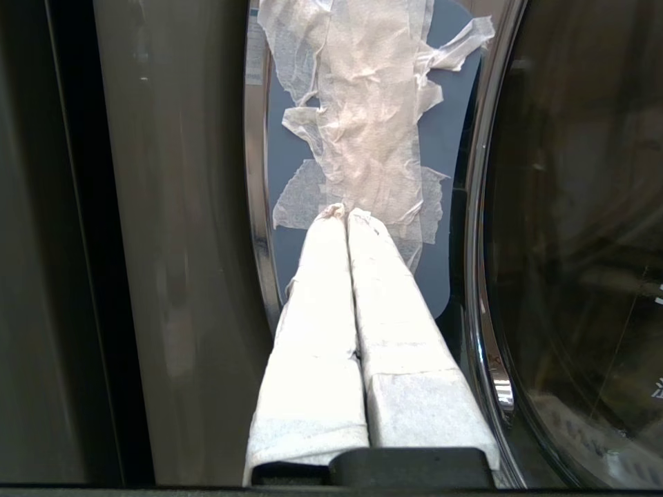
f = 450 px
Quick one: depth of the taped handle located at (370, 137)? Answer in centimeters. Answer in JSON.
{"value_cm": 15.6}
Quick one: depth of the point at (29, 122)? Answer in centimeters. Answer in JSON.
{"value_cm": 15.4}
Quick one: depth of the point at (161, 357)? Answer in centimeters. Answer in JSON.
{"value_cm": 19.4}
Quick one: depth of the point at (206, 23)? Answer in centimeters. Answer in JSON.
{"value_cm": 14.9}
